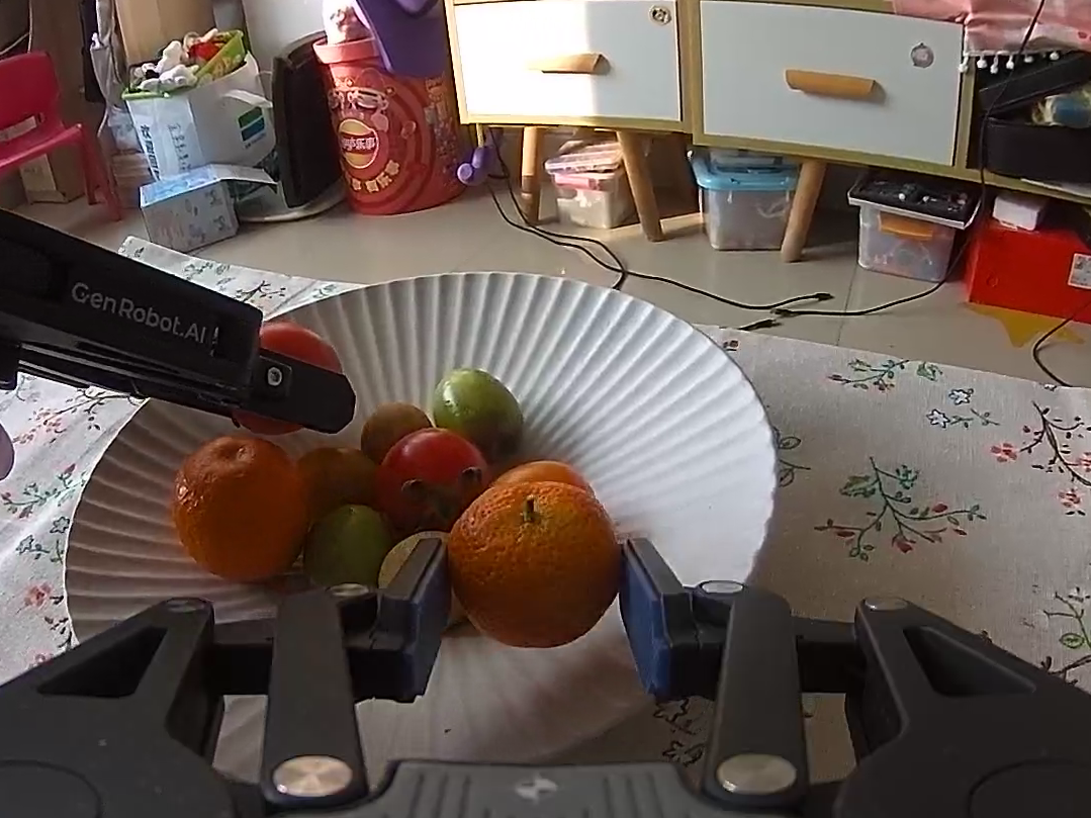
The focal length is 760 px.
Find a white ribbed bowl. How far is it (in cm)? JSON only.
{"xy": [620, 390], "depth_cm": 24.7}
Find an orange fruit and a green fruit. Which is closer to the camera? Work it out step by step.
Orange fruit: at (536, 563), depth ≈ 12.5 cm
Green fruit: at (474, 403), depth ≈ 23.7 cm
Comparison: 12.5 < 23.7
Closer: orange fruit
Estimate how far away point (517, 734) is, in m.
0.141
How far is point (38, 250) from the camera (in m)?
0.112
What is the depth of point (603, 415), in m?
0.243
